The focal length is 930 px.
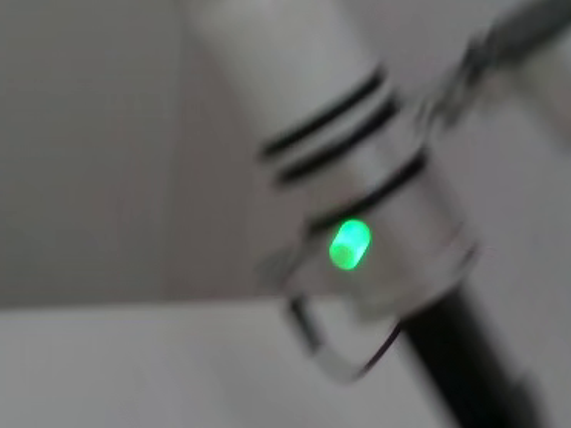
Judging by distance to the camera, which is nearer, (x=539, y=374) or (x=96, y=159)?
(x=539, y=374)

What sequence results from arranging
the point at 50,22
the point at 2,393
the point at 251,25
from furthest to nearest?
the point at 50,22 > the point at 2,393 > the point at 251,25

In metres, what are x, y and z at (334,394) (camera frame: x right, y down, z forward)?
(0.039, 0.143, 0.741)

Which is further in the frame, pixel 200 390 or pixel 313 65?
pixel 200 390

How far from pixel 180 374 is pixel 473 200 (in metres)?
0.274

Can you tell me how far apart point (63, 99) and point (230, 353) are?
1.700 feet

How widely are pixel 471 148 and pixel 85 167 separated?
1.988ft

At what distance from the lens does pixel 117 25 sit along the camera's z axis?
1.136 m

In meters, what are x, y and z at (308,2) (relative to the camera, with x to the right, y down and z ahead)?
(0.010, -0.091, 0.405)

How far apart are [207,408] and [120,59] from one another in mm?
589

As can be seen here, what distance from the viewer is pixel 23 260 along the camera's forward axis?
1.251 meters

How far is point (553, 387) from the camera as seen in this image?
2.378ft

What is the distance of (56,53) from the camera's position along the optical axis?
113.1cm

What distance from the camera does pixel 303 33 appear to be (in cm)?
40.2

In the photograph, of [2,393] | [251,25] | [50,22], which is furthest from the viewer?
[50,22]

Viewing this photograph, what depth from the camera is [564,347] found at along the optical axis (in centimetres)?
70.7

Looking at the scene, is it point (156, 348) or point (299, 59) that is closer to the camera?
point (299, 59)

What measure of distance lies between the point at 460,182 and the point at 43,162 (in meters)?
0.617

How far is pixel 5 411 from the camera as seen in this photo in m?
0.663

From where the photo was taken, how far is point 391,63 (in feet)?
2.746

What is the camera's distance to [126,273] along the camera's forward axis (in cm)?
129.6

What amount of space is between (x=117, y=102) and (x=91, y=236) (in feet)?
0.644

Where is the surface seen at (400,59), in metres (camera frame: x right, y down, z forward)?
(0.100, -0.135, 0.827)
